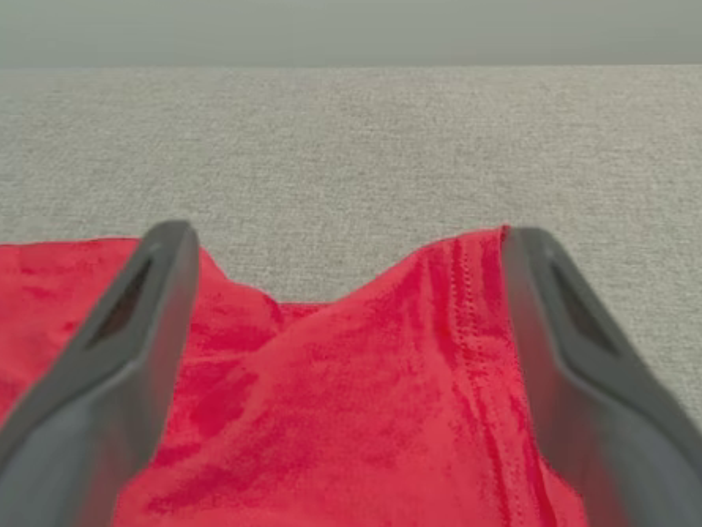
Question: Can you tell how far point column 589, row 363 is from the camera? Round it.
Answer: The depth of point column 589, row 363 is 0.08 m.

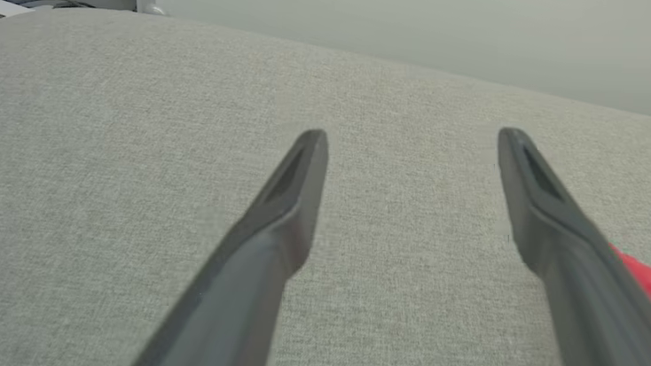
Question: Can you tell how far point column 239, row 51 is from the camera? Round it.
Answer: The depth of point column 239, row 51 is 0.41 m.

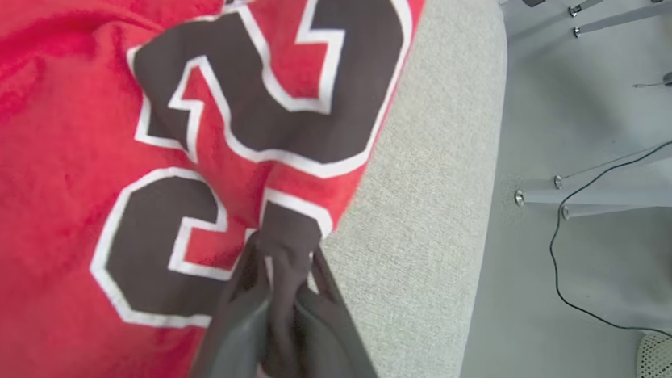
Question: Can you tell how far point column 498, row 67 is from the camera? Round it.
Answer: The depth of point column 498, row 67 is 0.34 m.

